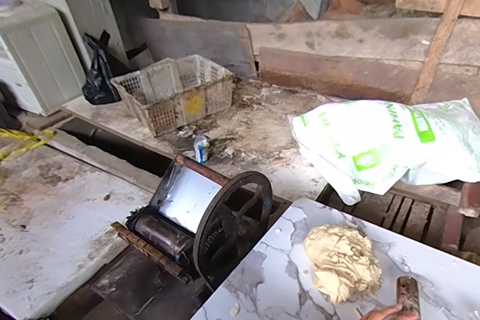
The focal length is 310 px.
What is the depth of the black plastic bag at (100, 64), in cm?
152.4
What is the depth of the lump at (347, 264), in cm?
58.8
